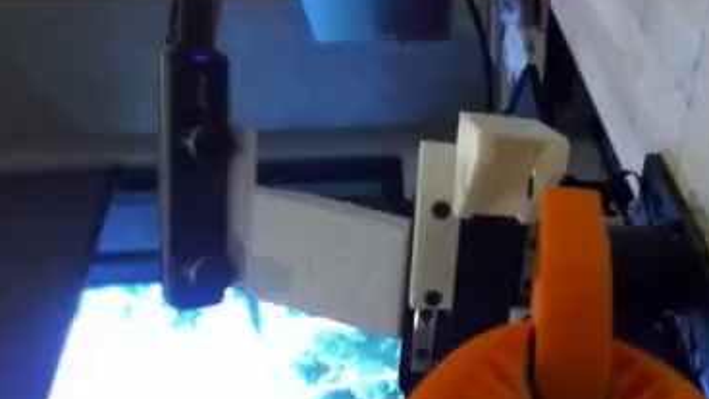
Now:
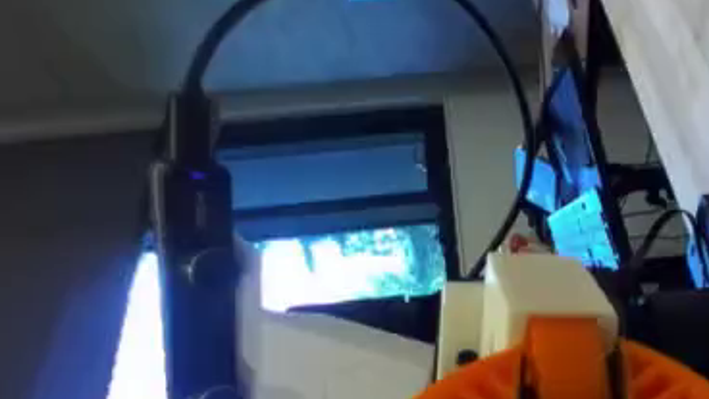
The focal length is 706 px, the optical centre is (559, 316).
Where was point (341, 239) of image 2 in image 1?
hidden
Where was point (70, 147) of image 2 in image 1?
[15, 179]
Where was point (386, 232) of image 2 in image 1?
hidden
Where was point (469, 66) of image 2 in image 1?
[427, 116]
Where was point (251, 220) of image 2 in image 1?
hidden
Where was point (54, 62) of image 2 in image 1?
[7, 94]
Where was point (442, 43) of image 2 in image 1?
[402, 92]
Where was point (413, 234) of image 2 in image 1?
hidden
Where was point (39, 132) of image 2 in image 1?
out of view
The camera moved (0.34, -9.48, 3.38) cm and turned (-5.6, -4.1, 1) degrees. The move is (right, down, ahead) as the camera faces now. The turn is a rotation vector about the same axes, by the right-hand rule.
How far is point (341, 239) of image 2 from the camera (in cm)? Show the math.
Same point in image 1: hidden, so can't triangulate
Estimated depth: about 266.1 cm
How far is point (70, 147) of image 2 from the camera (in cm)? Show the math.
Same point in image 1: (15, 179)
Lens distortion: small
Without the rotation = (15, 179) rotated by (5.6, 4.1, -1) degrees = (78, 124)
Parallax in y = 124 - 147 = -23 px
Pixels from centre = 124 - 316 = -192 px
Depth = (focal length * move down - pixels from centre * move ahead) / parallax = (706 * (-9.48) - (-192) * 3.38) / (-23) = (-6692.88 - (-648.96)) / (-23) = -6043.92 / (-23) = 262.8 cm
